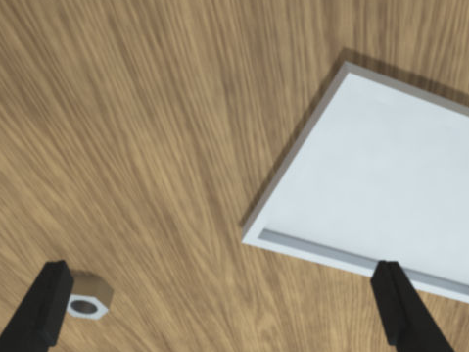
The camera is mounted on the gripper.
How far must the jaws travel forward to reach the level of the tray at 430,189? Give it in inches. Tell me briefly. Close to 3.4 inches.
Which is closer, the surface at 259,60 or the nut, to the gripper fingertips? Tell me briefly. It's the surface at 259,60 that's closer.
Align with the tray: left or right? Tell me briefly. Right, I think.
